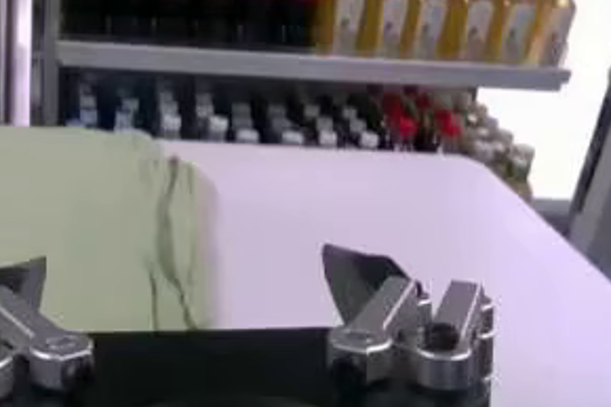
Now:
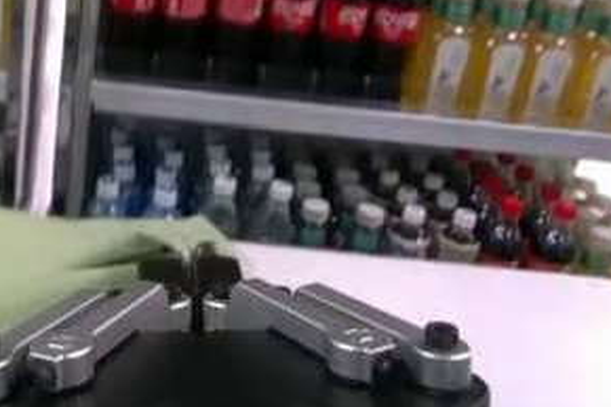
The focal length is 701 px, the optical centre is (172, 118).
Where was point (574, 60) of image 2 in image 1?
[449, 5]
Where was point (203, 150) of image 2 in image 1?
[154, 95]
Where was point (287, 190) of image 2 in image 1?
[223, 124]
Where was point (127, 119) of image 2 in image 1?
[89, 72]
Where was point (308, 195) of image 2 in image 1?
[241, 127]
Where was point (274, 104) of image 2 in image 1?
[208, 53]
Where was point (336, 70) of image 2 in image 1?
[256, 23]
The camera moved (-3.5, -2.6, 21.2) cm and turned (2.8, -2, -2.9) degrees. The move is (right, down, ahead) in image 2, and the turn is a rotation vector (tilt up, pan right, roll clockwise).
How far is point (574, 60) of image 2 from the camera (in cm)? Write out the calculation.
In image 1: (449, 5)
Lens distortion: small
Without the rotation = (449, 5) rotated by (-2.8, 2, 2.9) degrees = (480, 53)
Disparity in x = 480 - 574 = -94 px
Pixels from centre = 480 - 172 = 308 px
Depth = (focal length * move right - pixels from centre * move ahead) / disparity = (701 * (-3.5) - 308 * 21.2) / (-94) = (-2453.5 - 6529.6) / (-94) = -8983.1 / (-94) = 95.6 cm
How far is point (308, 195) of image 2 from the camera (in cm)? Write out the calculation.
In image 1: (241, 127)
Lens distortion: small
Without the rotation = (241, 127) rotated by (-2.8, 2, 2.9) degrees = (265, 166)
Disparity in x = 265 - 308 = -43 px
Pixels from centre = 265 - 172 = 93 px
Depth = (focal length * move right - pixels from centre * move ahead) / disparity = (701 * (-3.5) - 93 * 21.2) / (-43) = (-2453.5 - 1971.6) / (-43) = -4425.1 / (-43) = 102.9 cm
